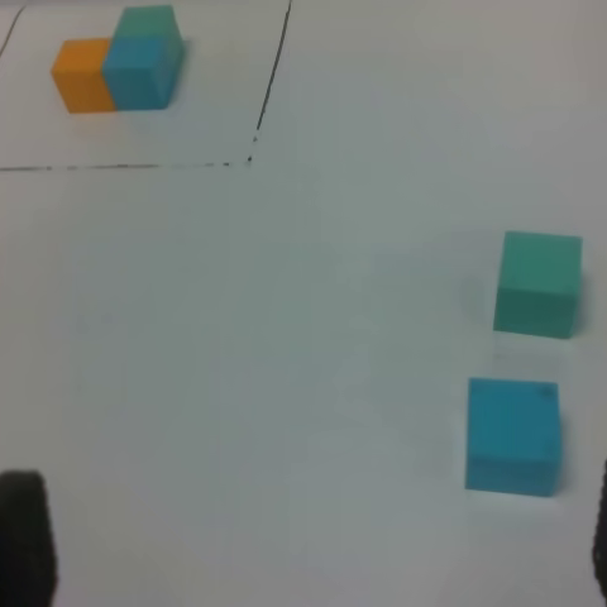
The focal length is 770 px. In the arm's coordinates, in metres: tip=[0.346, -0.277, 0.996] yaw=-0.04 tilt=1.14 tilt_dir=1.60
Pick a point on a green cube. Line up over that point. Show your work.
Green cube: at (539, 285)
Where the gripper would land: below the picture
Offset right in the picture ~ 0.103 m
Offset up in the picture ~ 0.209 m
Picture right, in the arm's axes = (cos(yaw), sin(yaw)) = (cos(-0.04), sin(-0.04)) = (0.999, -0.040)
Picture up, in the arm's axes = (-sin(yaw), cos(yaw)) = (0.040, 0.999)
Move = offset right * picture right + offset up * picture up = 0.103 * (0.999, -0.040) + 0.209 * (0.040, 0.999) = (0.111, 0.205) m
New position = tip + move = (0.346, -0.277) + (0.111, 0.205) = (0.457, -0.072) m
Distance to move = sqrt(0.111**2 + 0.205**2) = 0.233 m
Lined up before moving (within 0.02 m)? 0.233 >= 0.02, so no
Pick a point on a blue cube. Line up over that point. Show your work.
Blue cube: at (514, 434)
Where the gripper would land: below the picture
Offset right in the picture ~ 0.074 m
Offset up in the picture ~ 0.130 m
Picture right, in the arm's axes = (cos(yaw), sin(yaw)) = (cos(-0.04), sin(-0.04)) = (0.999, -0.040)
Picture up, in the arm's axes = (-sin(yaw), cos(yaw)) = (0.040, 0.999)
Move = offset right * picture right + offset up * picture up = 0.074 * (0.999, -0.040) + 0.130 * (0.040, 0.999) = (0.079, 0.127) m
New position = tip + move = (0.346, -0.277) + (0.079, 0.127) = (0.425, -0.150) m
Distance to move = sqrt(0.079**2 + 0.127**2) = 0.150 m
Lined up before moving (within 0.02 m)? 0.150 >= 0.02, so no
